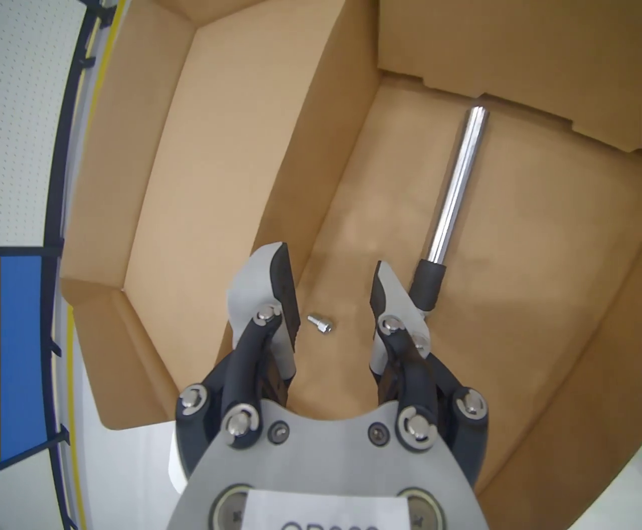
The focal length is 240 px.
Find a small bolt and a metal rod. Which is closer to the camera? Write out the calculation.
Small bolt: pixel (324, 324), depth ~ 20.8 cm
Metal rod: pixel (475, 116), depth ~ 15.3 cm
Comparison: 15.3 < 20.8
Closer to the camera: metal rod
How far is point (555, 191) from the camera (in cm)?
15.0
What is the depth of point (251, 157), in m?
0.164
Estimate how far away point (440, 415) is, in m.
0.071
